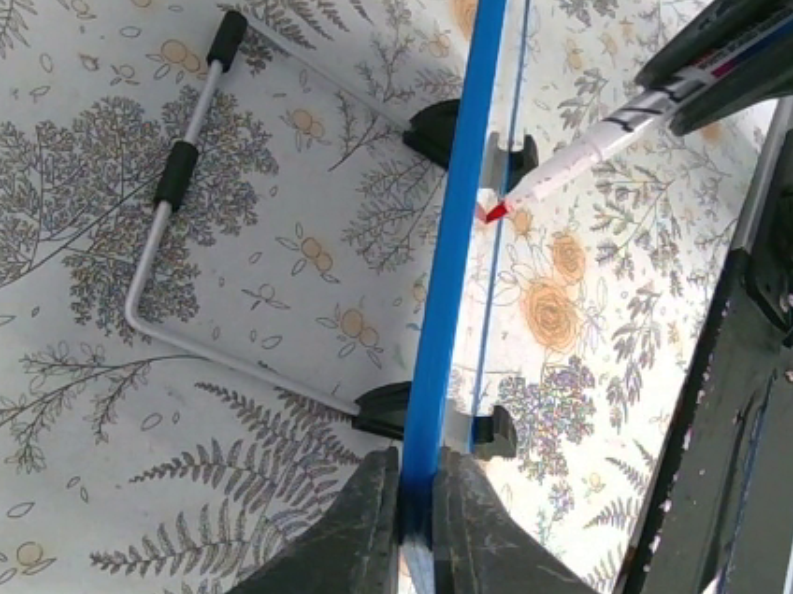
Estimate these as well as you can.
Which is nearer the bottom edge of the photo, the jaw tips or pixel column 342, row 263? The jaw tips
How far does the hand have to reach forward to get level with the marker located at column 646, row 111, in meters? 0.110 m
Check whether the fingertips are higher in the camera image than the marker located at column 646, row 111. No
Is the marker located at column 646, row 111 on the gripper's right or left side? Right
